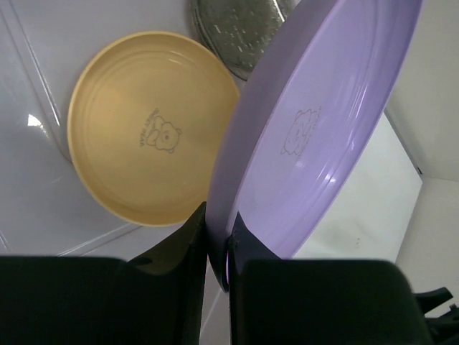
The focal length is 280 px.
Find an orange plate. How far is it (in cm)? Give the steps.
Location: (155, 98)
Endpoints: (117, 215), (175, 34)
Size in pixels = sqrt((175 - 117)**2 + (215 - 34)**2) = 190 px
True size ~ 18.6 cm
Depth = focal length * true size / size in pixels = 280 * 18.6 / 190 = 27.4 cm
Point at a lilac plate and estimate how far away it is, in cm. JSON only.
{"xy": [314, 97], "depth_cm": 16.2}
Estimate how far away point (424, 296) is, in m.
0.41
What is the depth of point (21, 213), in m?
0.24
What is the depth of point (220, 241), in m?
0.09
